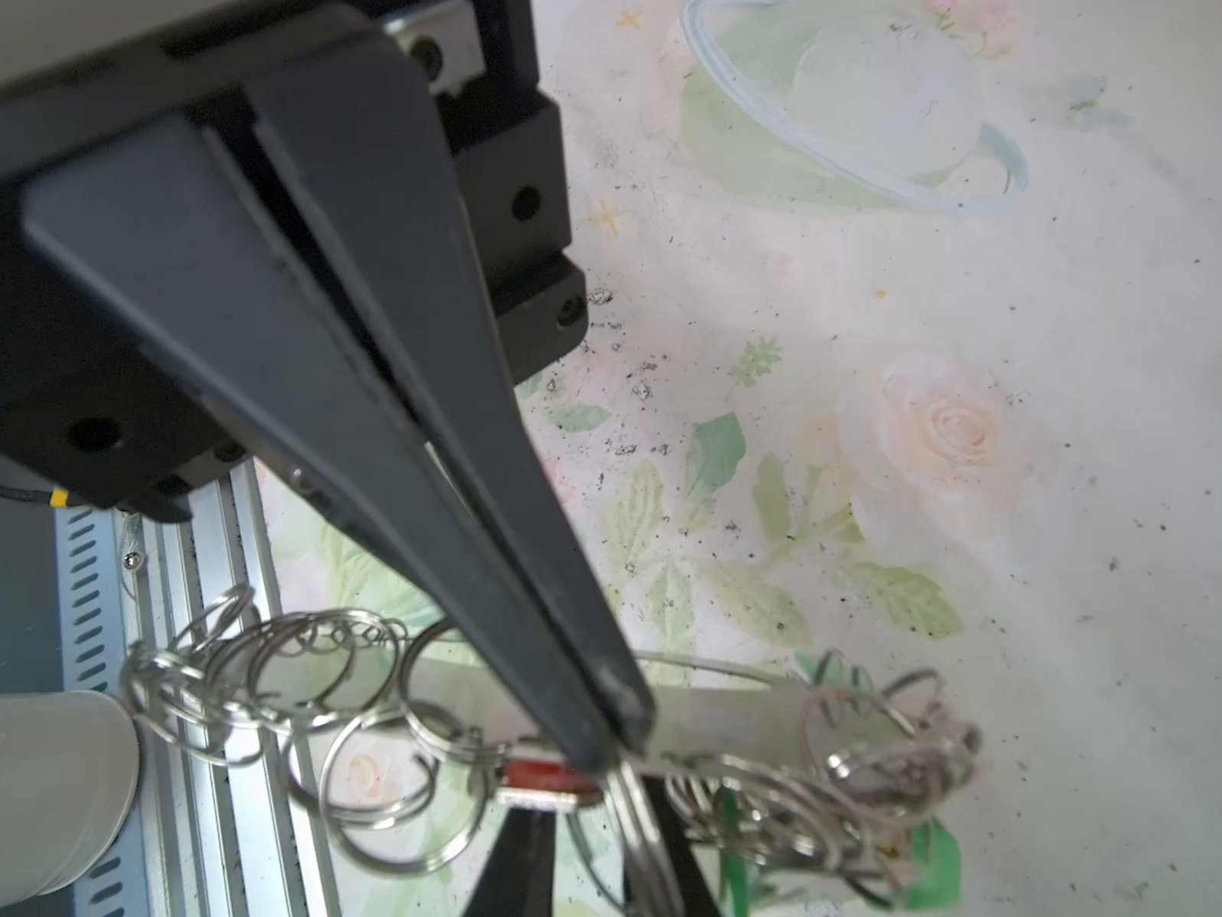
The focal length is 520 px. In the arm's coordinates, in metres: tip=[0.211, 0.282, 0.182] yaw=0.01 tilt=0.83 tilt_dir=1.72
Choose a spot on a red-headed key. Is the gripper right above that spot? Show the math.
Red-headed key: at (549, 781)
Going straight down, the gripper lands at: (633, 719)
Offset right in the picture ≈ -0.002 m
Offset up in the picture ≈ 0.002 m
Picture right, in the arm's axes = (cos(yaw), sin(yaw)) = (cos(0.01), sin(0.01)) = (1.000, 0.010)
Picture up, in the arm's axes = (-sin(yaw), cos(yaw)) = (-0.010, 1.000)
Move = offset right * picture right + offset up * picture up = -0.002 * (1.000, 0.010) + 0.002 * (-0.010, 1.000) = (-0.002, 0.002) m
New position = tip + move = (0.211, 0.282) + (-0.002, 0.002) = (0.209, 0.284) m
Length of the move = sqrt((-0.002)^2 + 0.002^2) = 0.003 m
Lined up (within 0.02 m)? 0.003 < 0.02, so yes
